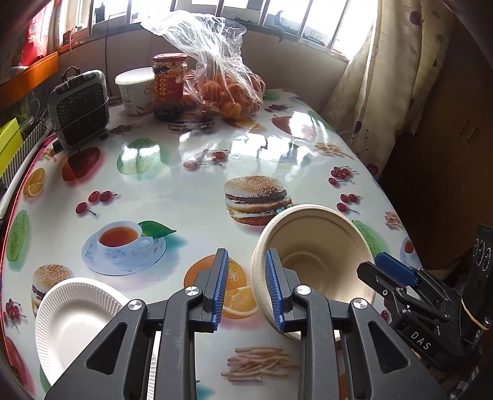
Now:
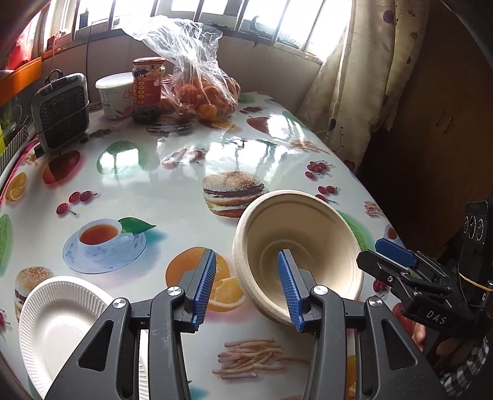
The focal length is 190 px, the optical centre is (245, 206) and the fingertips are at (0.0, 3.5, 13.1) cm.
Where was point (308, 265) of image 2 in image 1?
[324, 277]
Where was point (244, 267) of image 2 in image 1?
[260, 276]
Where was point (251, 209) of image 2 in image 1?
[274, 223]
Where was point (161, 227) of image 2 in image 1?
[181, 232]
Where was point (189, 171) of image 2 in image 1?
[211, 173]
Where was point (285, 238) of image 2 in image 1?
[303, 251]
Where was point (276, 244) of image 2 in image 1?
[294, 256]
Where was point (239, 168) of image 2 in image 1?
[262, 171]
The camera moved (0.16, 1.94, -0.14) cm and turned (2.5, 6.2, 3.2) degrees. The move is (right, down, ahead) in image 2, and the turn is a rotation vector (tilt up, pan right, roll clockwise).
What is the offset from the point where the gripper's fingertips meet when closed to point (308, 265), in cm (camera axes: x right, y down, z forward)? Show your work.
In image 1: (324, 277)
Lens distortion: too large to triangulate
Depth ~ 18.6 cm
Right of the camera ~ 6.7 cm
Down from the camera ~ 6.2 cm
Offset = (right, down, depth) - fingertips = (6.7, 6.2, 18.6) - (0.0, 3.5, 13.1) = (6.7, 2.7, 5.5) cm
Between the fingers? no
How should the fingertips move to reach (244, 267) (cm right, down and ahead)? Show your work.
In image 1: (260, 276)
Lens distortion: too large to triangulate
Depth ~ 13.0 cm
Right of the camera = (x - centre x) * depth / focal length = (244 - 245) * 13.0 / 190 = -0.1 cm
Down from the camera = (y - centre y) * depth / focal length = (267 - 206) * 13.0 / 190 = 4.2 cm
Offset = (right, down, depth) - fingertips = (-0.1, 4.2, 13.0) - (0.0, 3.5, 13.1) = (-0.1, 0.7, -0.1) cm
Between the fingers? yes
